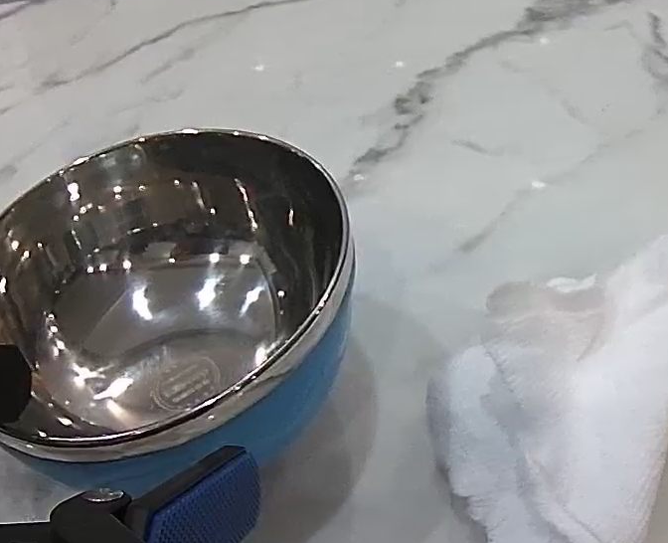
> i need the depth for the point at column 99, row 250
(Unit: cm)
25.6
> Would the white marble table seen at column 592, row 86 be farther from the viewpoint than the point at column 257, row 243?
Yes
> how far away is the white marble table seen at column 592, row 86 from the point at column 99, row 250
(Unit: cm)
27.2
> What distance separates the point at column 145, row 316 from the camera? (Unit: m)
0.256
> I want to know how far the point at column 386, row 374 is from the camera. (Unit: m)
0.258
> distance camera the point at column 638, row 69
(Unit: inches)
15.5
